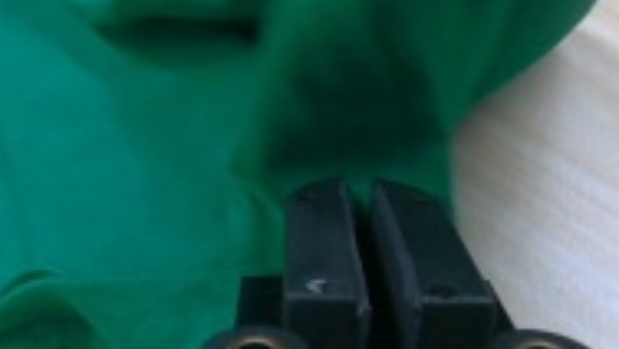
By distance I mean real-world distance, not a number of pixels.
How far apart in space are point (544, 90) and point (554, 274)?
1.96 inches

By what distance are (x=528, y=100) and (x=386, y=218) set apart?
0.10 metres

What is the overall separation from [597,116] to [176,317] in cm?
11.1

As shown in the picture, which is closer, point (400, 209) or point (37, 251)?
point (400, 209)

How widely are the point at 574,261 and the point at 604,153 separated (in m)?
0.03

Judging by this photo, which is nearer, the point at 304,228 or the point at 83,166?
the point at 304,228

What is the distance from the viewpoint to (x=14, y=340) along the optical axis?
15.4 cm

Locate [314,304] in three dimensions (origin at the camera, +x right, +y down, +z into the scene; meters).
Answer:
(0.000, 0.014, 0.075)

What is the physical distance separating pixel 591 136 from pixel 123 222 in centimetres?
11.5

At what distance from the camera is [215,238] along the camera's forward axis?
167 mm

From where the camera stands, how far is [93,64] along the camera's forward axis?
0.20 meters

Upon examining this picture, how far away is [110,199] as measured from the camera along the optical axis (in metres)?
0.18

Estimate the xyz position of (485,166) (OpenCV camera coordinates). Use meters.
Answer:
(0.042, -0.002, 0.172)

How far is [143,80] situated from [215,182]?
1.53 inches

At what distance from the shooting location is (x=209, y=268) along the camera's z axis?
163 mm

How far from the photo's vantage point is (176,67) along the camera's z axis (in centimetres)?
19.2

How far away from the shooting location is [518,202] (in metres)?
0.17

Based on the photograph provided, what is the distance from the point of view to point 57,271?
168 millimetres

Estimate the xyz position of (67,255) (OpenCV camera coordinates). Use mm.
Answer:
(-58, 19, 171)

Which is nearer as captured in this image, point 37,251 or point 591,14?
point 37,251

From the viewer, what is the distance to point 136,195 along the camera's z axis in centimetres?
17.7

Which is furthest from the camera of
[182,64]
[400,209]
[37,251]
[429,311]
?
[182,64]

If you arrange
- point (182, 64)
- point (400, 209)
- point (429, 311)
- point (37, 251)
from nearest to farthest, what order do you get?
1. point (429, 311)
2. point (400, 209)
3. point (37, 251)
4. point (182, 64)
